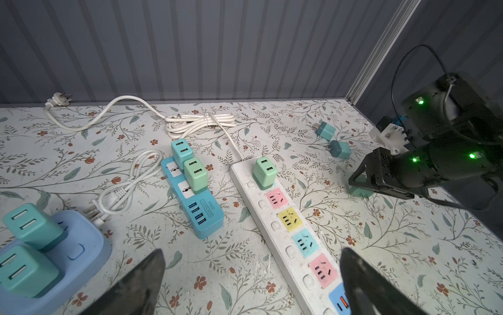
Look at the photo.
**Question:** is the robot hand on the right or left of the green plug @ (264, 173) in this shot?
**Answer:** Left.

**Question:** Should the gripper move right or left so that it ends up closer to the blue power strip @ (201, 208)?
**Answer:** Left.

